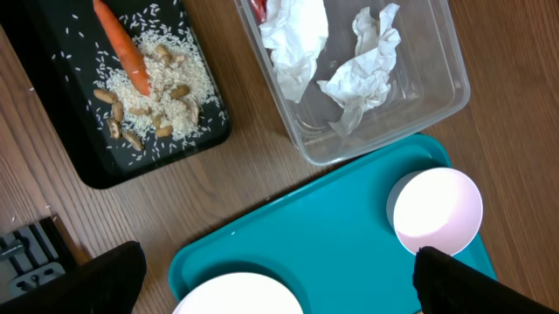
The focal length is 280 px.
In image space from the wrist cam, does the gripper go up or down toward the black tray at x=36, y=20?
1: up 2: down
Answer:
1
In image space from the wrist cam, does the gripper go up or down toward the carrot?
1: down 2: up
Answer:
2
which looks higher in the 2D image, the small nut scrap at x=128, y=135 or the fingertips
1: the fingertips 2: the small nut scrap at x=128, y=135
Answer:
2
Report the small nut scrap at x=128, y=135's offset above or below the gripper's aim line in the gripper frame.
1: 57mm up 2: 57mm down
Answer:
2
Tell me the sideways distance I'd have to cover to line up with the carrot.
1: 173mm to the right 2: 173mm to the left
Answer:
2
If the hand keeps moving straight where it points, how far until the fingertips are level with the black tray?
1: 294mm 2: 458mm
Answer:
1
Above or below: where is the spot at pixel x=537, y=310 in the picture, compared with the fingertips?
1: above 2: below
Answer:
2
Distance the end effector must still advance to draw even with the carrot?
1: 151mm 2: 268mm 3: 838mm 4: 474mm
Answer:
2
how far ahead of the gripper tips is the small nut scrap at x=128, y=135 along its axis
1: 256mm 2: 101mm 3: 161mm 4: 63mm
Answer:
1
